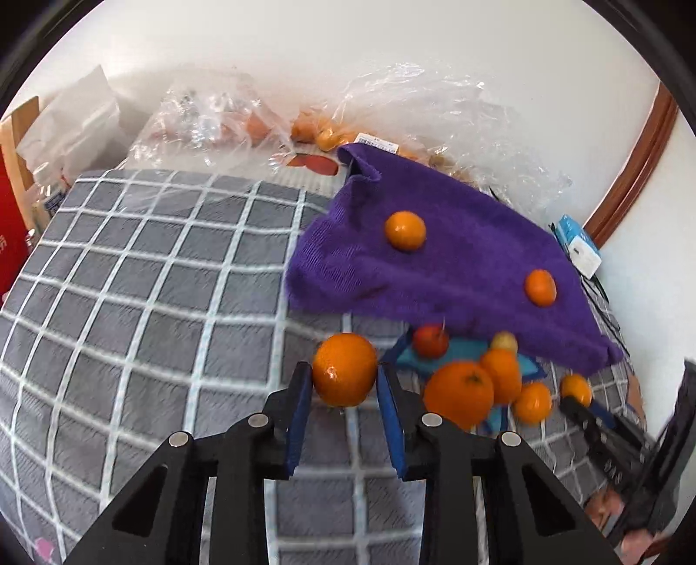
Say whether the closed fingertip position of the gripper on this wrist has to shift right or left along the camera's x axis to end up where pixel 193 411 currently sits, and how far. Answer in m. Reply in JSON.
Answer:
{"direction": "left", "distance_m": 0.073}

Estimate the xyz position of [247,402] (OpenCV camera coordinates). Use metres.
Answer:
(-0.047, 0.049, 0.118)

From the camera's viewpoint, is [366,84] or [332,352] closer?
[332,352]

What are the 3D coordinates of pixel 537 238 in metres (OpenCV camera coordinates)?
(0.289, -0.095, 0.315)

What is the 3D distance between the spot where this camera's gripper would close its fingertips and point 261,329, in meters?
0.05

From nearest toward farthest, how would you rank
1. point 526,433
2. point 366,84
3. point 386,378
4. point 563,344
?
1. point 386,378
2. point 526,433
3. point 563,344
4. point 366,84

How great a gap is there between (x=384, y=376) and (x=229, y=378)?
0.253 feet

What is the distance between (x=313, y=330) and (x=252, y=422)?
0.09 m

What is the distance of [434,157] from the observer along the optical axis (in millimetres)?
343

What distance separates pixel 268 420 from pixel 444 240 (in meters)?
0.23

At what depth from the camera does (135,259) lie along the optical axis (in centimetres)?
14.5

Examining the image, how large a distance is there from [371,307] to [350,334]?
0.04m

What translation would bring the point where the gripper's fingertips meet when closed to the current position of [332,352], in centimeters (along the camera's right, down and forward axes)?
(-0.5, -1.3, -1.5)

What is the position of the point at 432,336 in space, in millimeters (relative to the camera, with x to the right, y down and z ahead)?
(55, 21, 158)

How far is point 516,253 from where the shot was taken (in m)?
0.30

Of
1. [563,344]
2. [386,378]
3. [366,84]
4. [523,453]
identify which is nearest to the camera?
[523,453]

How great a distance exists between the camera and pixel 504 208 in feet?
0.99

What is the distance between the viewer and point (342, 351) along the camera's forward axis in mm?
115

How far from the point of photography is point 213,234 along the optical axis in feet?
0.58

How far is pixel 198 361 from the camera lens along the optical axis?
4.89 inches

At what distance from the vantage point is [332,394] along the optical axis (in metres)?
0.11

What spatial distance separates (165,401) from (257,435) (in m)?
0.08

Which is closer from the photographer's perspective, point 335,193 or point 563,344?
point 563,344

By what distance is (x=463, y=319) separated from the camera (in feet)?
0.55

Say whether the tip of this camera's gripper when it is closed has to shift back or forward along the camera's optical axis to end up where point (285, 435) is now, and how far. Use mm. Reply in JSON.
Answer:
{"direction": "back", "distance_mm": 60}

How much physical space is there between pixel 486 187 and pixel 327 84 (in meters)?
0.29

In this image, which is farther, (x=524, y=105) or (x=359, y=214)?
(x=524, y=105)
